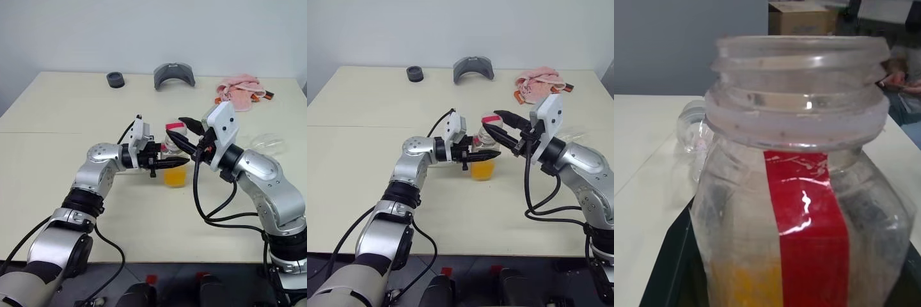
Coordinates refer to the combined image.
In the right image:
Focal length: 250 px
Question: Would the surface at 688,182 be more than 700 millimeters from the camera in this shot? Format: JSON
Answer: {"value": false}

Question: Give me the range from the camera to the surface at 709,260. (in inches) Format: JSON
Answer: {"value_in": 2.4}

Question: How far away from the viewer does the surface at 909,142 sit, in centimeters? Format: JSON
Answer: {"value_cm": 43.3}

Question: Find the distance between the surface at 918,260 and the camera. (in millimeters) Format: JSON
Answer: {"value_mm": 69}

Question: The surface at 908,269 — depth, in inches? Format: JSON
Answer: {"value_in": 2.6}

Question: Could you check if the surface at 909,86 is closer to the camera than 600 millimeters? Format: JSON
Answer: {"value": false}

